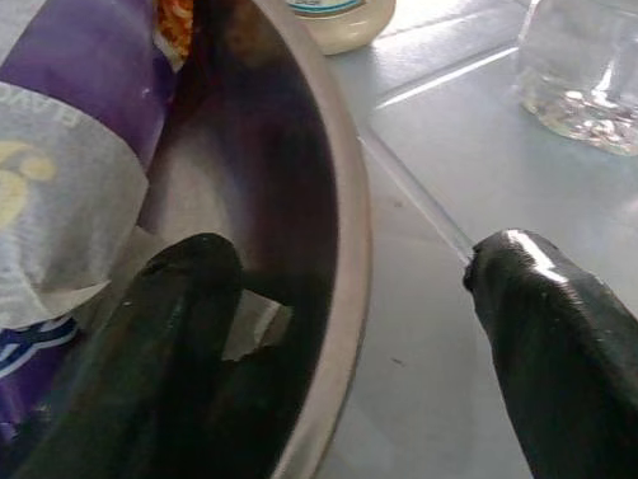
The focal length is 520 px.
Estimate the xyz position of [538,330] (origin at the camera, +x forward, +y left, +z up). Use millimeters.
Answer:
(72, -30, -13)

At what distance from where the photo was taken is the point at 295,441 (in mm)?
63

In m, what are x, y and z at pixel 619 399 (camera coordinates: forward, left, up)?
(0.059, -0.034, -0.018)

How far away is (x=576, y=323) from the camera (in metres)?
0.07

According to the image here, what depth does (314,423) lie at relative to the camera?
0.06 metres

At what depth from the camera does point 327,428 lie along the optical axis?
63mm

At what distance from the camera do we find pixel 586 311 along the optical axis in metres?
0.07

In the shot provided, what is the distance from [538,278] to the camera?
76 mm

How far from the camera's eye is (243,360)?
94 mm

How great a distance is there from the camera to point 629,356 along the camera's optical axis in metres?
0.06

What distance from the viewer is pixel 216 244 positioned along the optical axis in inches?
3.44
